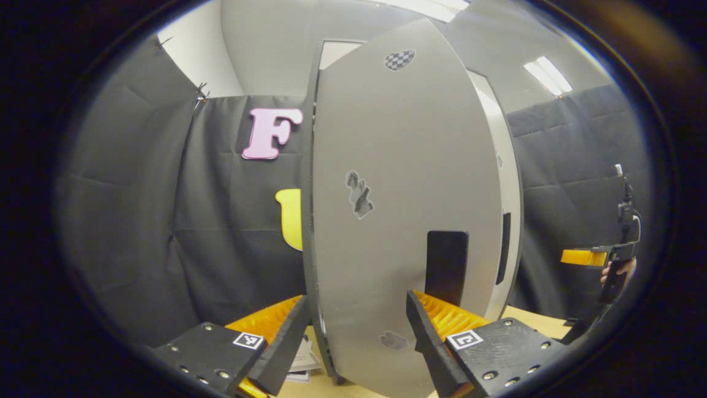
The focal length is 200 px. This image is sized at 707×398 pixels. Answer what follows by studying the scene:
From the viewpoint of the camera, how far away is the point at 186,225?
601 millimetres

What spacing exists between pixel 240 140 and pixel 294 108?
14.15 inches

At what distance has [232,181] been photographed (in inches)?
29.58

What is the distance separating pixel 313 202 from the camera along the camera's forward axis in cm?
30.8

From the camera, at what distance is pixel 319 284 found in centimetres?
29.5

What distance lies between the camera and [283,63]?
141.4cm

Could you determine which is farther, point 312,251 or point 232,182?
point 232,182

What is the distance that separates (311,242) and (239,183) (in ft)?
2.174

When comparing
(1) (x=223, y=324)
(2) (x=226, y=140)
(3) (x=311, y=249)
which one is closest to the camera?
(3) (x=311, y=249)

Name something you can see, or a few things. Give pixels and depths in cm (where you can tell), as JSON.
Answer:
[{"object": "cabinet", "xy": [335, 52], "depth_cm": 35.3}, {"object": "black handle", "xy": [446, 266]}]

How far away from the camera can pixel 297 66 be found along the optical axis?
1489 millimetres

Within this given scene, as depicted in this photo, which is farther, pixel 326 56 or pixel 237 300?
pixel 237 300

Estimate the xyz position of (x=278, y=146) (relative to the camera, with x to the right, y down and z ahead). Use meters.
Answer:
(-0.365, -0.290, 0.876)

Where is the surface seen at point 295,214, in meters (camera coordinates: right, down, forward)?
(-0.257, 0.076, 0.844)

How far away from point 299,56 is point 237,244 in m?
1.888

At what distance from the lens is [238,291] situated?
64.2 cm

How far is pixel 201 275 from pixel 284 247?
42.6 centimetres

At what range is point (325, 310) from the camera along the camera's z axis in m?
0.285
